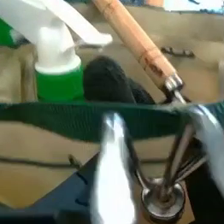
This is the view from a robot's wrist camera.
camera-to-point (119,92) distance: 11 cm
camera-to-metal collar at (160,202) distance: 9 cm
camera-to-green-and-white spray bottle at (44,30) distance: 15 cm
